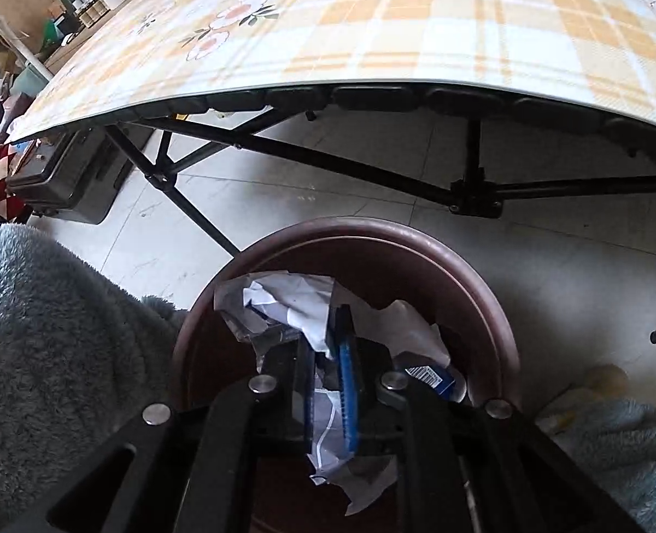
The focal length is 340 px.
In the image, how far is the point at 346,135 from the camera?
0.76 metres

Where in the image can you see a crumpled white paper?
(305, 305)

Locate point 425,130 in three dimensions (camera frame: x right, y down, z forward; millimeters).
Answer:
(220, -302, 691)

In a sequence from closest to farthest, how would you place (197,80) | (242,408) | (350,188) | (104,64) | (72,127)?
(242,408) → (197,80) → (72,127) → (104,64) → (350,188)

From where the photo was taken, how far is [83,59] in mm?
290

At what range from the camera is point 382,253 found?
0.871 ft

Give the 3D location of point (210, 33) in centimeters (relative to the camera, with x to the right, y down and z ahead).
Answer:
(-6.9, -13.4, 15.2)

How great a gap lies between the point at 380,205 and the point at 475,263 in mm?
219

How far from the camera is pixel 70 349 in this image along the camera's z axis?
18.8 centimetres

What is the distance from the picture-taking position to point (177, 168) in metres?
0.40

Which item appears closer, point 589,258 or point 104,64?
point 104,64

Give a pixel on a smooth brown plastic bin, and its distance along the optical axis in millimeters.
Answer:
(486, 299), 201 millimeters

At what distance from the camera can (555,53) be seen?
7.6 centimetres

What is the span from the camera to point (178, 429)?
0.07m

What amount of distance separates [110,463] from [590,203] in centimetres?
74.5

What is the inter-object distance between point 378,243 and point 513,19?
18.8cm

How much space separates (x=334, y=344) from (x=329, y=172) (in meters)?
0.66

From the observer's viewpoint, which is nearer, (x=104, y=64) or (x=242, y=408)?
(x=242, y=408)

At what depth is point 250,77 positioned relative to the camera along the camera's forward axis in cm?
11.3
